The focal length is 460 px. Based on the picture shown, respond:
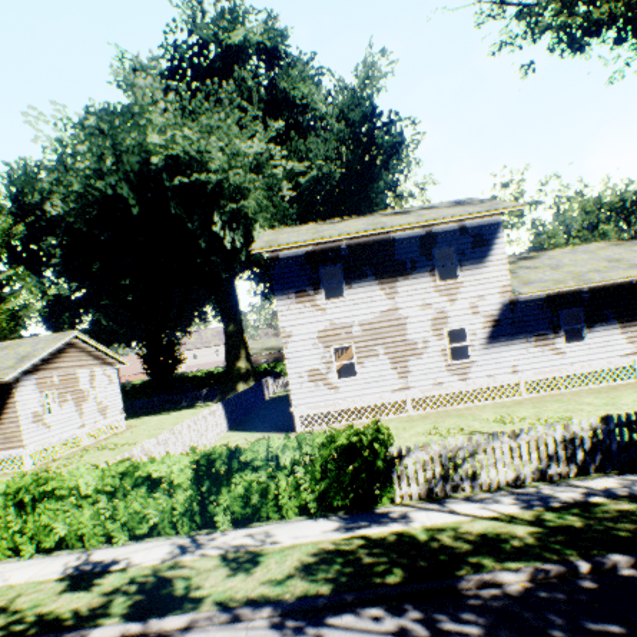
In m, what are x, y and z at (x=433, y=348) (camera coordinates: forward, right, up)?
(20.00, 5.04, -1.37)

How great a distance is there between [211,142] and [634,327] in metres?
26.3

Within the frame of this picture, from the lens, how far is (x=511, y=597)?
19.2ft

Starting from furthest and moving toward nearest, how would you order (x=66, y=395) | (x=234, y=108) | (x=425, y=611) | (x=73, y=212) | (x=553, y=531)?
1. (x=234, y=108)
2. (x=73, y=212)
3. (x=66, y=395)
4. (x=553, y=531)
5. (x=425, y=611)

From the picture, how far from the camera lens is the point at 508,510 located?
839 centimetres

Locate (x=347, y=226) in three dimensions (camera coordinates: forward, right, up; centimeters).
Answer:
(2154, 133, 412)

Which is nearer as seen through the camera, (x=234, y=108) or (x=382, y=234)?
(x=382, y=234)

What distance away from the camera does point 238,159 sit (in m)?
31.9

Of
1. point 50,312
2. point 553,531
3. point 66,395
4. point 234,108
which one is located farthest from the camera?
point 50,312

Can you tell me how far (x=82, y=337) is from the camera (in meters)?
27.5

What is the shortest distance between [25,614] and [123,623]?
2.13m

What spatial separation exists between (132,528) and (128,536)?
0.78 ft

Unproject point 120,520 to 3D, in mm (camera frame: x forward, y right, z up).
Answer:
(9856, -4394, -4504)

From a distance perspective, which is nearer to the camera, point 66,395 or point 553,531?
point 553,531

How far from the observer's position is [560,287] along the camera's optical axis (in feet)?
61.3

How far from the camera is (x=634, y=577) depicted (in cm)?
587

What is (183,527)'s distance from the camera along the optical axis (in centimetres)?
983

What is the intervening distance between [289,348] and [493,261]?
9.62 meters

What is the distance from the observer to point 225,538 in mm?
9158

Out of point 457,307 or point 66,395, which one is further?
point 66,395

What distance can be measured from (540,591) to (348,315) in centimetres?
1495

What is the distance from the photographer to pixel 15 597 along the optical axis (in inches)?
313

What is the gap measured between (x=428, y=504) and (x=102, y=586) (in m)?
6.44
